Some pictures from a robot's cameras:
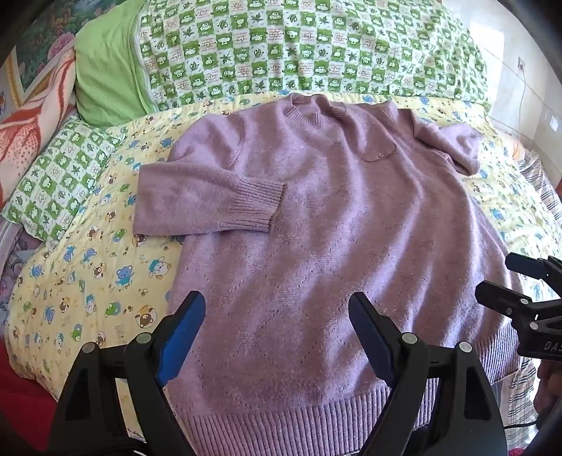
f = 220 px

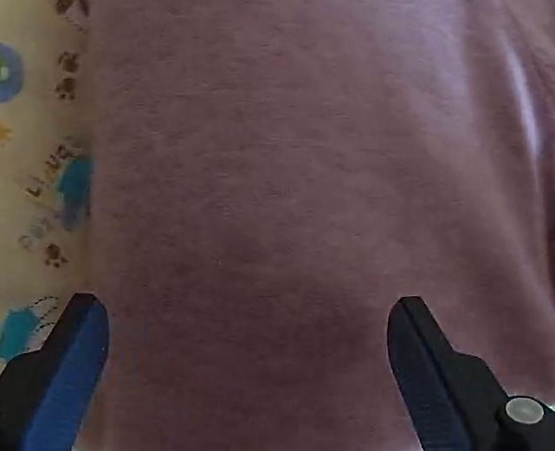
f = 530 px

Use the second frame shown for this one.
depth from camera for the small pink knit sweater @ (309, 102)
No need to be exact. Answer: 13 centimeters
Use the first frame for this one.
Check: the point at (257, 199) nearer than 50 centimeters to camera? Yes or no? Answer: Yes
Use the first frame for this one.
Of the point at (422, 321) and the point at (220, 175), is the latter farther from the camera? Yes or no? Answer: Yes
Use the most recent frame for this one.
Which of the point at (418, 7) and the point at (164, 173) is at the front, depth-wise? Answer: The point at (164, 173)
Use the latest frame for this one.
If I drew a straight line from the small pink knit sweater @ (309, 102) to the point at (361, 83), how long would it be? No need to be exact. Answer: 2 centimeters
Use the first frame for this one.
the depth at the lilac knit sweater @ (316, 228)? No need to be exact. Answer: 26 centimeters
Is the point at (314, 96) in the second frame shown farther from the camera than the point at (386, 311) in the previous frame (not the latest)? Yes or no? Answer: No
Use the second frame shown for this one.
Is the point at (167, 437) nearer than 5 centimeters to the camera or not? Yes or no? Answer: No
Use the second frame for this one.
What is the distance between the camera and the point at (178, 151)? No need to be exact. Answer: 12 centimeters
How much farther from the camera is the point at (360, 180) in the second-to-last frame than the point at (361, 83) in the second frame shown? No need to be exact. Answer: 17 centimeters
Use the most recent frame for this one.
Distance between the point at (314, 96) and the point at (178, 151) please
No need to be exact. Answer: 4 centimeters
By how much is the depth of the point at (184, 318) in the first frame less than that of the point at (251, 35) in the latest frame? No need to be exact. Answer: 4 centimeters
